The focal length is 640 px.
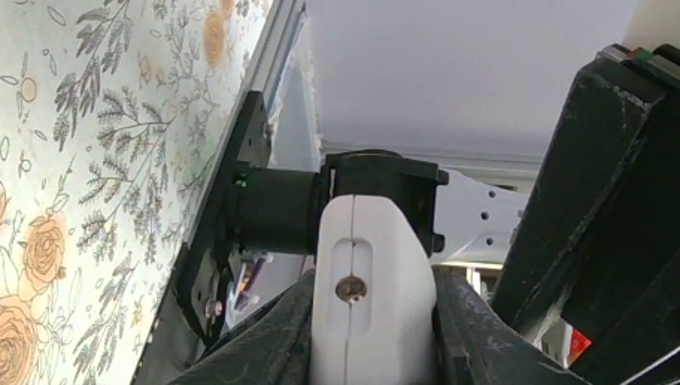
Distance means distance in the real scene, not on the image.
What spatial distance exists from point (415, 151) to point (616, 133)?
28.14 inches

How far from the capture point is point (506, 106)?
78.6cm

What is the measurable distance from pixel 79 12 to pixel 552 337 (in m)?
0.230

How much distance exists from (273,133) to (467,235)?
226mm

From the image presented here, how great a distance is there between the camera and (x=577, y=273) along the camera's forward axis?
172 mm

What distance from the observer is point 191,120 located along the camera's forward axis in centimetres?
41.5

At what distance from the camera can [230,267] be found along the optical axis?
482mm

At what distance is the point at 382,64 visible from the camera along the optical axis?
76.6 centimetres

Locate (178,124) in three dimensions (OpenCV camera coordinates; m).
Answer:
(-0.095, -0.040, 0.394)

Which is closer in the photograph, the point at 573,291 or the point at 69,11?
the point at 573,291

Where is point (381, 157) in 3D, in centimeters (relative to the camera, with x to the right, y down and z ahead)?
(2.9, -2.4, 43.9)

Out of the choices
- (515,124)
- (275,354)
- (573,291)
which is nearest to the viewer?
(275,354)

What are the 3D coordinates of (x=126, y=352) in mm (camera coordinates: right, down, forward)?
(-111, 84, 344)

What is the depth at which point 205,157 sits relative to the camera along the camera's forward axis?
0.443 meters

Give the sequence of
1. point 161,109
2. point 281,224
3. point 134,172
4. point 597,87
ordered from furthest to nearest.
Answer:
point 281,224, point 161,109, point 134,172, point 597,87

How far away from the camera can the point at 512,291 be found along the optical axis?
0.559ft

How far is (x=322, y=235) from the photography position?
113 millimetres

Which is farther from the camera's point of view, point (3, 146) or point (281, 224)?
point (281, 224)

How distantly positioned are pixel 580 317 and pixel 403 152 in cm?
69.9

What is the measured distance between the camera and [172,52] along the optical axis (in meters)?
0.381

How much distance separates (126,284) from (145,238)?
0.031m

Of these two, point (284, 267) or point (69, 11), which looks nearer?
point (69, 11)

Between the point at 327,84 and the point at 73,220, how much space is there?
540 mm
